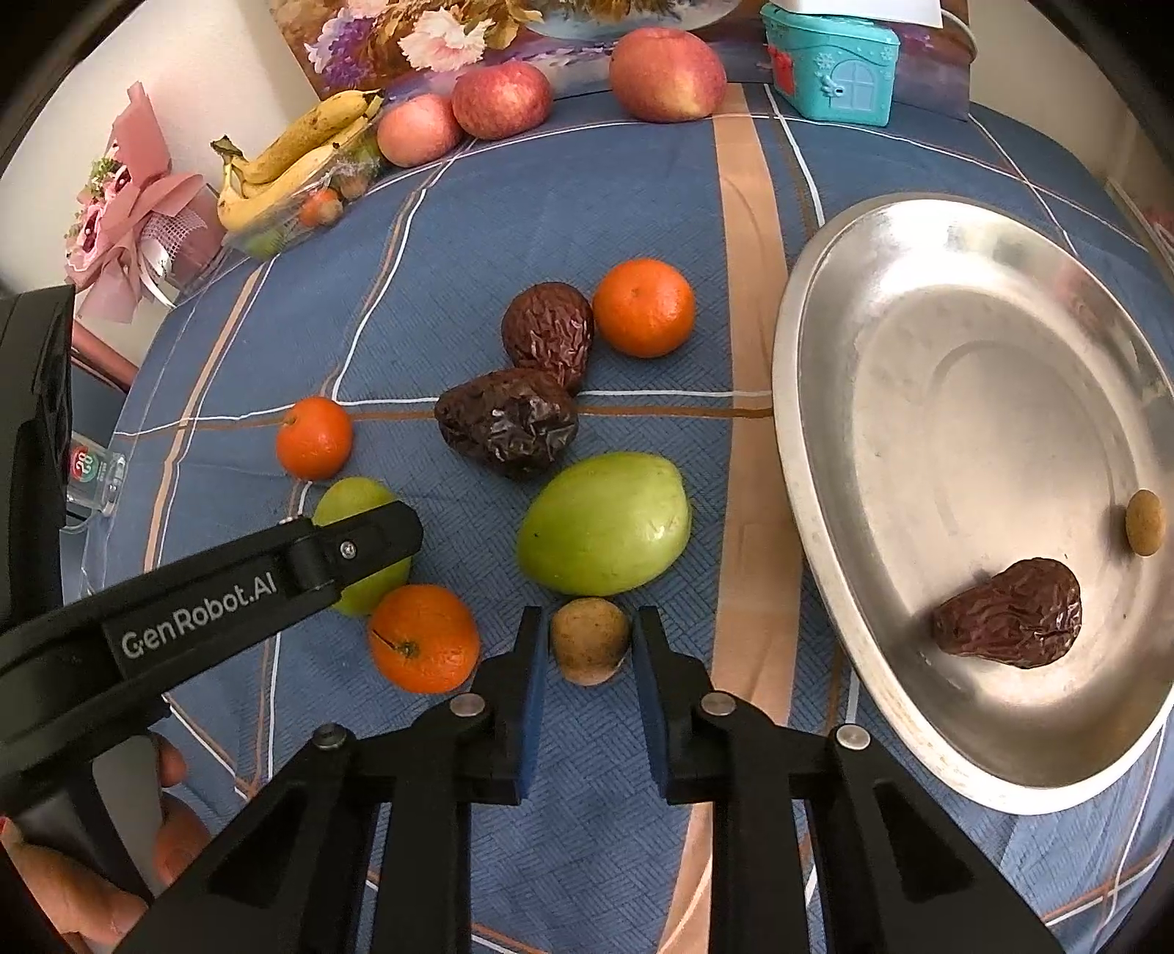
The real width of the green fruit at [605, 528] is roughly 0.049 meters.
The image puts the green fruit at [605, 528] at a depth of 0.113 meters.
